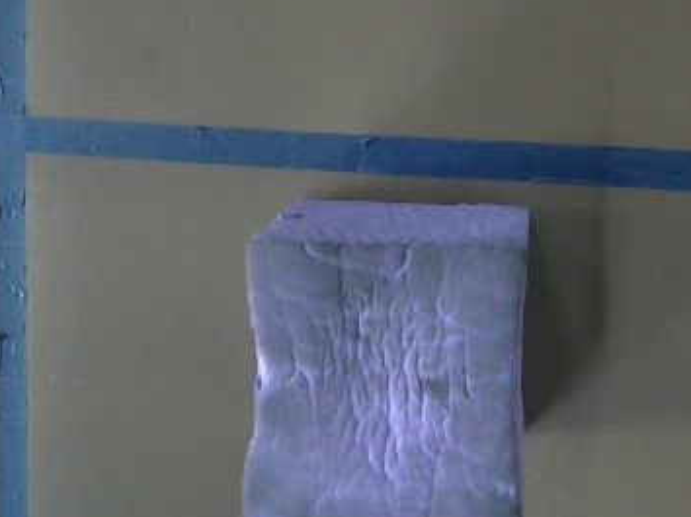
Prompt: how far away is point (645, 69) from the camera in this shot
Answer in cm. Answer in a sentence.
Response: From the viewpoint of this photo, point (645, 69) is 20.9 cm away.

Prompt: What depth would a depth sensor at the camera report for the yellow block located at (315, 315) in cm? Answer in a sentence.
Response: I don't see any yellow block in this image.

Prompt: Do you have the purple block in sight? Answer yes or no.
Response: Yes.

